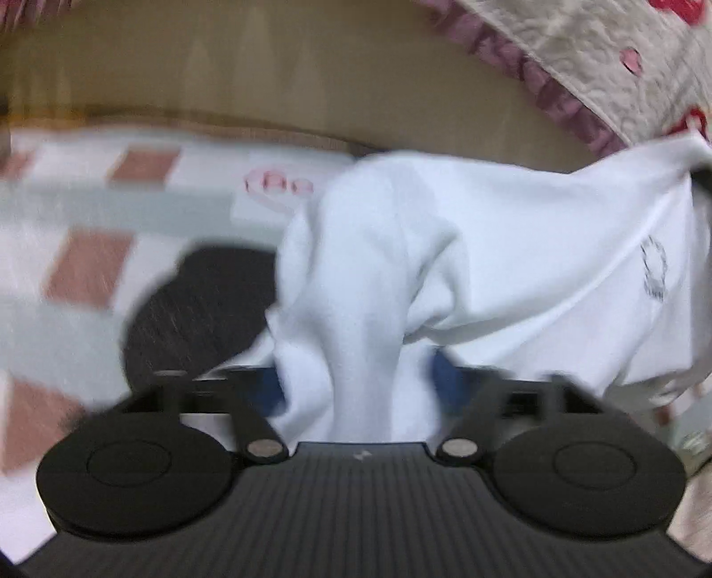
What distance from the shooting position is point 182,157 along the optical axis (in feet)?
0.832

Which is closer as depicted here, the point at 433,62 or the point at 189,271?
the point at 189,271

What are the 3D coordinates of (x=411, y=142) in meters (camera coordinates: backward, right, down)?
(-0.374, 0.060, -0.166)

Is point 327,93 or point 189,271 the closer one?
point 189,271

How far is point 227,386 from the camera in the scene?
85 mm

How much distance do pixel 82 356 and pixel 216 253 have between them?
0.361ft

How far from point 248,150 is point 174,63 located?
6.58 inches

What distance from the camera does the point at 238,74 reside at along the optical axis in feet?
0.983

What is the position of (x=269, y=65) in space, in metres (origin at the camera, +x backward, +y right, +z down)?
(-0.297, -0.098, -0.232)

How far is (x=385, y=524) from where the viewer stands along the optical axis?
0.043 m

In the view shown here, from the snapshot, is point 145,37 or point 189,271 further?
point 145,37

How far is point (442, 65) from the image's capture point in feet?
0.989

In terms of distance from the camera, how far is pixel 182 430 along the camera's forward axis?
0.060 m

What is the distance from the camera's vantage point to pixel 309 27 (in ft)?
0.879

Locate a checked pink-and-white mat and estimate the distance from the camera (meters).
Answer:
(89, 249), 0.171 meters

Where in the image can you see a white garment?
(512, 249)

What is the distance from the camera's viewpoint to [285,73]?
1.002 feet

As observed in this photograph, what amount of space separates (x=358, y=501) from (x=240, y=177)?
0.261 meters

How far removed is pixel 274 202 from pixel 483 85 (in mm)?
271
